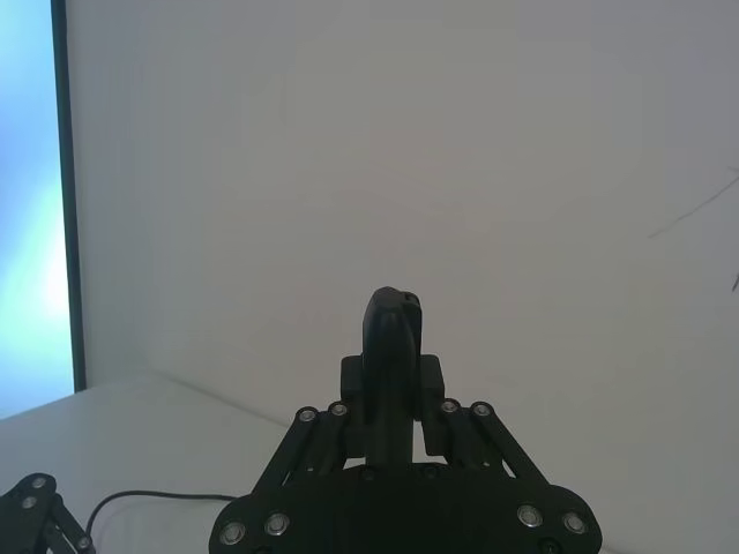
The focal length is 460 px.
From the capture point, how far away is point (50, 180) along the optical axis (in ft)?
2.920

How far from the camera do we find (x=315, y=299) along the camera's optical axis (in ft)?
2.165

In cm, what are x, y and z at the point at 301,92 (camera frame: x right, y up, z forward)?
(-9.4, 24.9, 61.1)

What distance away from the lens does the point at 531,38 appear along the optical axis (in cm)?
46.9

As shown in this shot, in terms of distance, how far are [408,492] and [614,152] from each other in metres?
0.453

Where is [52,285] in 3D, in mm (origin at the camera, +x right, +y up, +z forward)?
(-674, -18, 948)

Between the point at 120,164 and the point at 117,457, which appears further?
the point at 120,164

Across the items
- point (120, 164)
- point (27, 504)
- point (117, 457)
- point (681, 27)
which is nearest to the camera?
point (27, 504)

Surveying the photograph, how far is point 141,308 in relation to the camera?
0.864 m

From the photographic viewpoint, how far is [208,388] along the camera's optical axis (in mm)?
812

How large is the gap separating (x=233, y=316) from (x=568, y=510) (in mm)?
700

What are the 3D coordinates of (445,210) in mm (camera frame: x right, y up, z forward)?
(88, 80, 547)

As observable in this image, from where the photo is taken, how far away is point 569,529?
98 mm

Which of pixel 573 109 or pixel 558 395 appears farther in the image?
pixel 558 395

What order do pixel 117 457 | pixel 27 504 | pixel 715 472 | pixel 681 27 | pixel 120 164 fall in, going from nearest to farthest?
1. pixel 27 504
2. pixel 681 27
3. pixel 715 472
4. pixel 117 457
5. pixel 120 164

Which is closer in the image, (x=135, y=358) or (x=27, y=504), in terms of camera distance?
(x=27, y=504)

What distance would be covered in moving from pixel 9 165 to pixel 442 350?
969mm

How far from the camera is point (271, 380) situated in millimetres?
731

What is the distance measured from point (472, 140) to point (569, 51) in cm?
12.8

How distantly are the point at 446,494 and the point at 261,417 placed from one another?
0.684 metres

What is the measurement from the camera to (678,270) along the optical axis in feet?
1.455

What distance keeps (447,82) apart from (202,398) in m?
0.629

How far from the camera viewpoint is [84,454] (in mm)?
620
